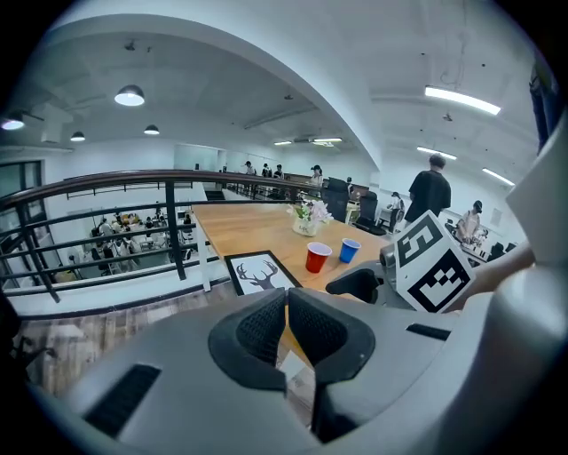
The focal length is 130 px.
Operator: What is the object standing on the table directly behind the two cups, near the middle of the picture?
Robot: It is a pot of pink and white flowers.
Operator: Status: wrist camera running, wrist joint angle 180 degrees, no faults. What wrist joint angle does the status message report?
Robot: The status message reports a wrist joint angle of 180 degrees.
Operator: Quick one: depth of point x=239, y=179?
Robot: ~1050mm.
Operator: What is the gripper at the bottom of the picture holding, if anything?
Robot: The gripper is not holding anything.
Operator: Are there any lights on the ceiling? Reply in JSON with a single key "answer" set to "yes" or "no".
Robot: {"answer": "yes"}
Operator: Check whether the distance from the camera to point x=248, y=180 exceeds 2000mm. Reply YES or NO.
Robot: NO.
Operator: Estimate depth: point x=405, y=179.
Robot: ~3766mm.
